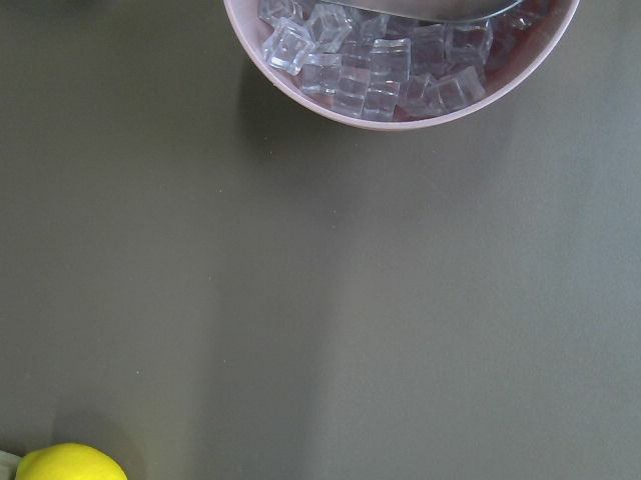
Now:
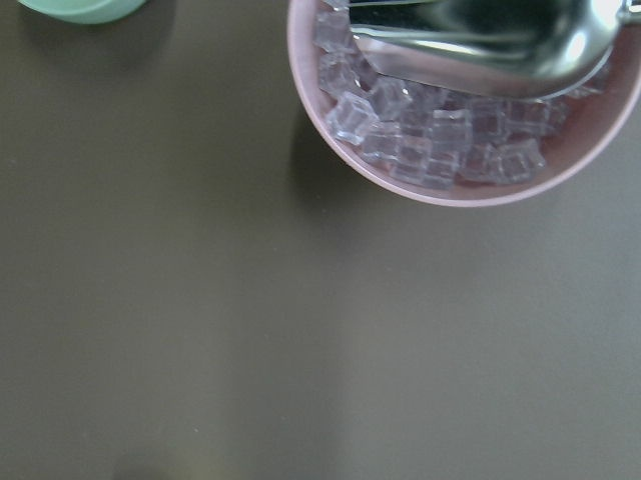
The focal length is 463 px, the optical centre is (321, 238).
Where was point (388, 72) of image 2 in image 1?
out of view
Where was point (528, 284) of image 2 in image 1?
[476, 229]
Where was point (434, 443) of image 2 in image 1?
[377, 390]
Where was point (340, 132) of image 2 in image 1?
[274, 59]
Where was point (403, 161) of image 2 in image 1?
[343, 94]
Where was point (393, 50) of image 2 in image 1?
out of view
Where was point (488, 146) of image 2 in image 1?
[427, 76]
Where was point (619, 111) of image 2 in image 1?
[555, 32]
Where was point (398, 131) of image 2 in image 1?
[338, 62]
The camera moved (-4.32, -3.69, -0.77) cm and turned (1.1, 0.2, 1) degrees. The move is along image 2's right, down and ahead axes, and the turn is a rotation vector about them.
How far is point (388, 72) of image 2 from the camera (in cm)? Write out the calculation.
In image 1: out of view, so can't triangulate
Estimated depth: about 29.2 cm
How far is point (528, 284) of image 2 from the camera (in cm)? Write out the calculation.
In image 1: (476, 229)
Lens distortion: small
Without the rotation = (476, 229) rotated by (-1.1, -0.2, -1) degrees = (474, 235)
Parallax in x = 474 - 528 = -54 px
Pixels from centre = 474 - 321 = 153 px
Depth = (focal length * move right - pixels from centre * move ahead) / parallax = (463 * (-4.32) - 153 * (-0.77)) / (-54) = (-2000.16 - (-117.81)) / (-54) = -1882.35 / (-54) = 34.9 cm
